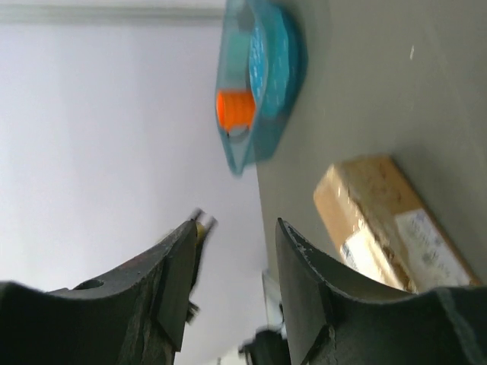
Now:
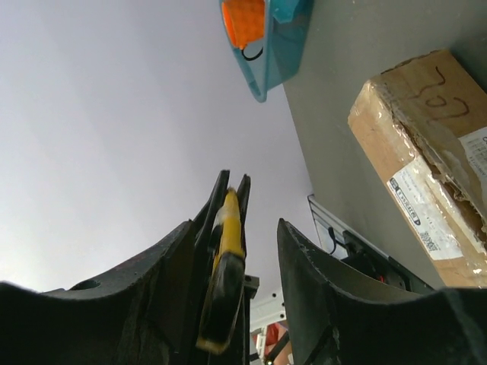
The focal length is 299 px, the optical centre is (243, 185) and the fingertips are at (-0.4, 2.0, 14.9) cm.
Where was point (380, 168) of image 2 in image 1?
[336, 235]
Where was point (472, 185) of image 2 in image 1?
[402, 251]
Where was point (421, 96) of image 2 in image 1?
[369, 182]
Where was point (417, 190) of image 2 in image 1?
[363, 253]
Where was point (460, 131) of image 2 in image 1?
[395, 211]
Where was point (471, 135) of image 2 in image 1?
[402, 215]
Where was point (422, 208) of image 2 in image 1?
[366, 268]
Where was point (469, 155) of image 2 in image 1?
[400, 229]
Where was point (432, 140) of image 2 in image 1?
[376, 214]
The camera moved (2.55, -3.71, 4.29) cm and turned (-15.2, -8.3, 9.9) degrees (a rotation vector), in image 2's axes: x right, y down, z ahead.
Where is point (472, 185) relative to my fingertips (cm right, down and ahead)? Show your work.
Same point in image 1: (402, 251)
Lens distortion: small
With the camera's turn undone = (402, 251) rotated by (15.2, 8.3, -9.9) degrees = (463, 139)
Parallax in y = 139 - 185 = -46 px
Pixels from centre = 139 - 185 = -46 px
Depth = (focal length × move down - pixels from centre × move ahead) / parallax = (299 × (-3.71) - (-46) × 4.29) / (-46) = (-1109.29 - (-197.34)) / (-46) = -911.95 / (-46) = 19.8 cm
Right of the camera ≈ 15.4 cm
Down from the camera ≈ 0.1 cm
Offset = (right, down, depth) - fingertips = (15.4, 0.1, 19.8) - (-0.4, 2.0, 14.9) = (15.8, -1.9, 4.9) cm
Between the fingers? no
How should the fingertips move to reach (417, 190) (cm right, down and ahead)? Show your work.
Same point in image 1: (363, 253)
Lens distortion: small
With the camera's turn undone = (363, 253) rotated by (15.2, 8.3, -9.9) degrees = (418, 148)
Parallax in y = 148 - 190 = -42 px
Pixels from centre = 148 - 185 = -37 px
Depth = (focal length × move down - pixels from centre × move ahead) / parallax = (299 × (-3.71) - (-37) × 4.29) / (-42) = (-1109.29 - (-158.73)) / (-42) = -950.56 / (-42) = 22.6 cm
Right of the camera = (x - centre x) × depth / focal length = (417 - 243) × 22.6 / 299 = 13.2 cm
Down from the camera = (y - centre y) × depth / focal length = (190 - 185) × 22.6 / 299 = 0.4 cm
Offset = (right, down, depth) - fingertips = (13.2, 0.4, 22.6) - (-0.4, 2.0, 14.9) = (13.6, -1.6, 7.7) cm
Between the fingers? no
